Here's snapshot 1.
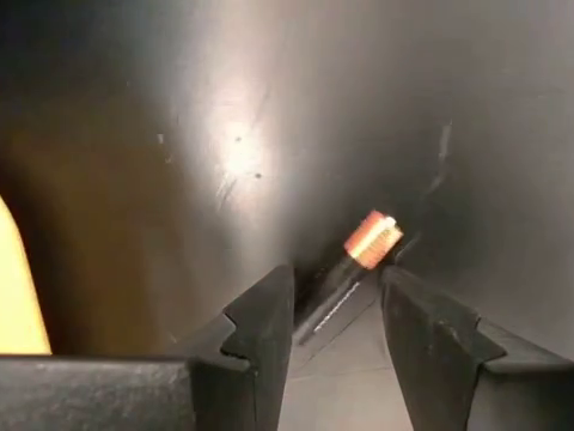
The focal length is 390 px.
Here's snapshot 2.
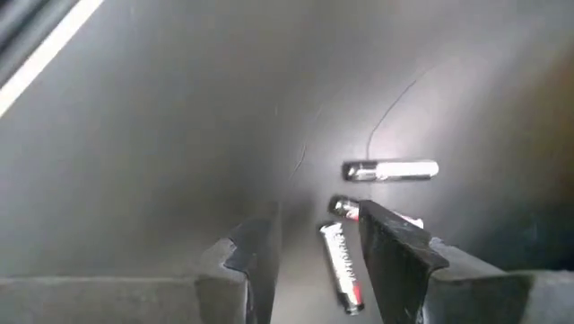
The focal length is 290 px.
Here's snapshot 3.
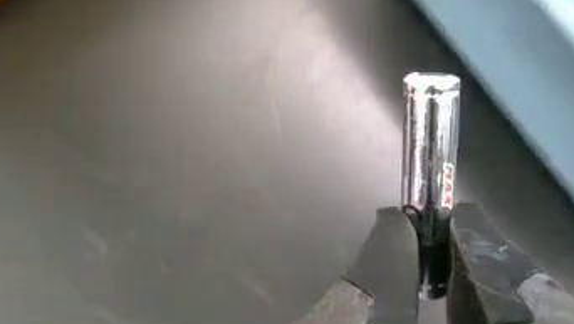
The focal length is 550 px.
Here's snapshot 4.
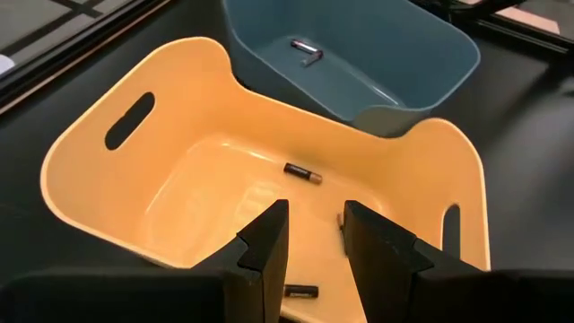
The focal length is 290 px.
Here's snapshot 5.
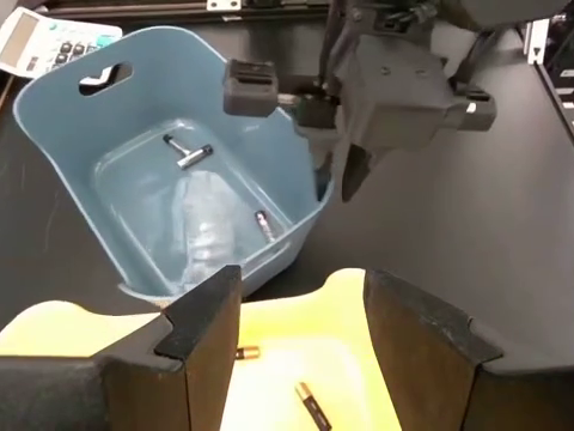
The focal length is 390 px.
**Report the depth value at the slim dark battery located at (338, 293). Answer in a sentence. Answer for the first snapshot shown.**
It's about 11.5 cm away.

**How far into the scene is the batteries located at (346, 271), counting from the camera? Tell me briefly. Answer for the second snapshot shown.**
Estimated at 14.2 cm.

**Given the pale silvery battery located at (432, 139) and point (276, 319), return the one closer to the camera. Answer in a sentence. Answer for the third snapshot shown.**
The pale silvery battery located at (432, 139) is closest.

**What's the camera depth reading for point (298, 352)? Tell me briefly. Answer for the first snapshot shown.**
About 12.1 cm from the camera.

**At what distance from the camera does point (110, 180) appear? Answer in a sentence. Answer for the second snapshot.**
That's 13.1 cm.

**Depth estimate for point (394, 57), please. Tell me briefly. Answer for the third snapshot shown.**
Looks like 23.8 cm.

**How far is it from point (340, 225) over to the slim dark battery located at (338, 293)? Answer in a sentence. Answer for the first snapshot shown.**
My estimate is 2.1 cm.

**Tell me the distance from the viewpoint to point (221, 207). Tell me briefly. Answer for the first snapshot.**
Close to 11.6 cm.

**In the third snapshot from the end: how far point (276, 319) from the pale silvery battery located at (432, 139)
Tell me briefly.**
roughly 15.3 cm

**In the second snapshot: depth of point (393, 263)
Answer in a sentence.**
It's 7.4 cm away.

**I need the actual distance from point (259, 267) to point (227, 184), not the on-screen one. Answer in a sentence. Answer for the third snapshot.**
It's about 3.8 cm.

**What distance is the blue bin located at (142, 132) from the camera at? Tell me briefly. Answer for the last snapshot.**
46.8 cm.

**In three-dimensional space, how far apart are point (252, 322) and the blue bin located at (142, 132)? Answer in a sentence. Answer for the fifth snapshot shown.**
I'd say 27.8 cm.

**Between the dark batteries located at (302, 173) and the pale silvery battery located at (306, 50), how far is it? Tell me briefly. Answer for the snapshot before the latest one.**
Somewhere around 23.7 cm.

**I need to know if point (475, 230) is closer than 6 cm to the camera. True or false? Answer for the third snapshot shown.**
False

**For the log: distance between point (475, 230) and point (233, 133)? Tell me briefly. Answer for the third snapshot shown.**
Looks like 16.6 cm.

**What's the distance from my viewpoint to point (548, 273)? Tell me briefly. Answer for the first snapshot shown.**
Approximately 10.5 cm.

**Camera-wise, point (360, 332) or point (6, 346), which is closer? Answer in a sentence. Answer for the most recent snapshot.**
The closer one is point (6, 346).

